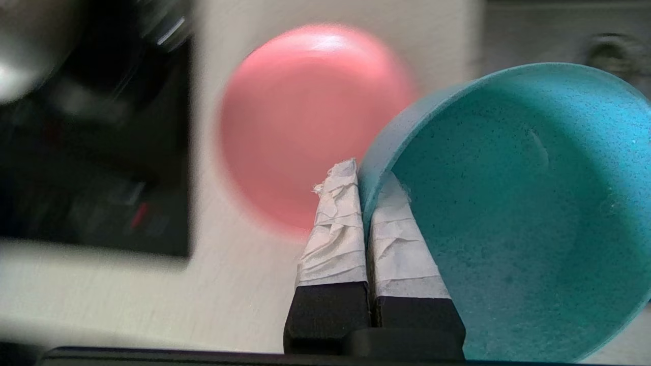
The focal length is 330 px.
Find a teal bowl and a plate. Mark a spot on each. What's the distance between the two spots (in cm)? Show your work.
Teal bowl: pixel (513, 214), depth ≈ 18.5 cm
Plate: pixel (305, 122), depth ≈ 33.8 cm
Offset across the image ≈ 15.0 cm
Depth offset = 33.8 - 18.5 = 15.3 cm
Distance = sqrt(offset across the image^2 + depth offset^2) = sqrt(15.0^2 + 15.3^2) = 21.4 cm
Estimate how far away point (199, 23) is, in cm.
35.5
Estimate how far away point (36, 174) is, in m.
0.394
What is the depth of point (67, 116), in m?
0.377
